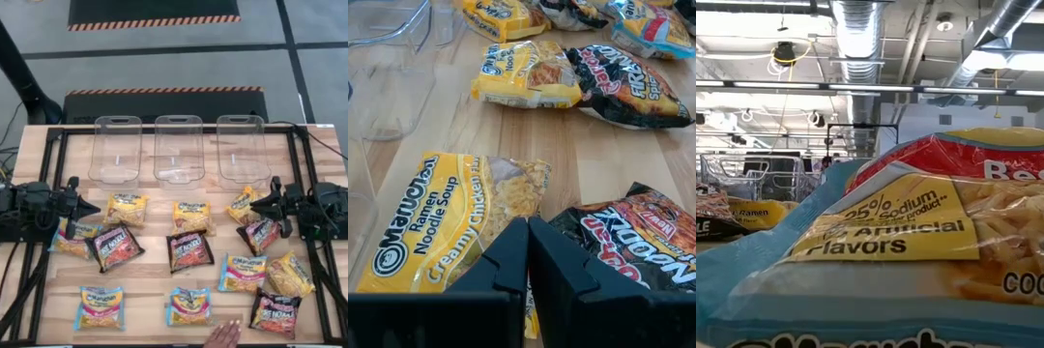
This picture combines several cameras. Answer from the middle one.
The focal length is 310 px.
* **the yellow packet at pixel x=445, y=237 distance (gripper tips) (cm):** 10
